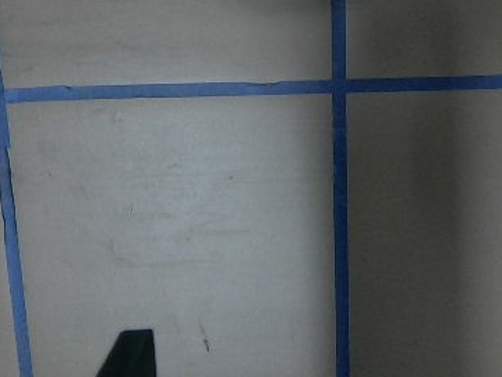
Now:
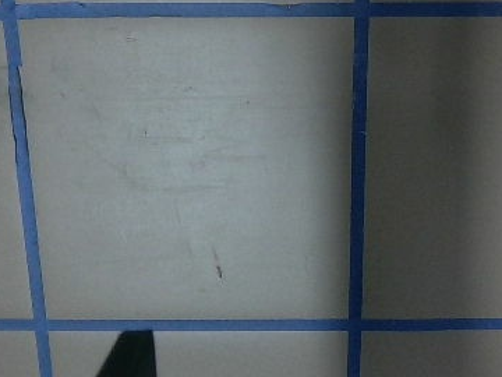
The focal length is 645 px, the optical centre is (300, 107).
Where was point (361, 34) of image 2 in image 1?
[339, 109]
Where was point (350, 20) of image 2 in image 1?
[328, 96]
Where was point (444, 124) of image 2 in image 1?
[423, 195]
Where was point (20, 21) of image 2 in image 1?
[8, 105]
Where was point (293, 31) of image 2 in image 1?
[273, 108]
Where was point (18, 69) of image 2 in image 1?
[7, 151]
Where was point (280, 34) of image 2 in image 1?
[261, 111]
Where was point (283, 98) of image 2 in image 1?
[266, 173]
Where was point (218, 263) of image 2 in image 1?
[205, 336]
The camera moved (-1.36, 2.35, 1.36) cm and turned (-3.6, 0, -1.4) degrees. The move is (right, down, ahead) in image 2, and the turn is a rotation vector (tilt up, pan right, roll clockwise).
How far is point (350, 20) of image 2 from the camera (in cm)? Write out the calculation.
Match in image 1: (328, 96)
Lens distortion: small
Corrected for the turn = (328, 96) rotated by (3.6, 0, 1.4) degrees = (329, 56)
Parallax in y = 56 - 20 = 36 px
Pixels from centre = 56 - 107 = -51 px
Depth = (focal length * move down - pixels from centre * move ahead) / parallax = (645 * 2.35 - (-51) * 1.36) / 36 = (1515.75 - (-69.36)) / 36 = 1585.11 / 36 = 44.0 cm
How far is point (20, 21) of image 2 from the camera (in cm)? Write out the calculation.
Match in image 1: (8, 105)
Lens distortion: small
Corrected for the turn = (8, 105) rotated by (3.6, 0, 1.4) degrees = (8, 57)
Parallax in y = 57 - 21 = 36 px
Pixels from centre = 57 - 107 = -50 px
Depth = (focal length * move down - pixels from centre * move ahead) / parallax = (645 * 2.35 - (-50) * 1.36) / 36 = (1515.75 - (-68)) / 36 = 1583.75 / 36 = 44.0 cm
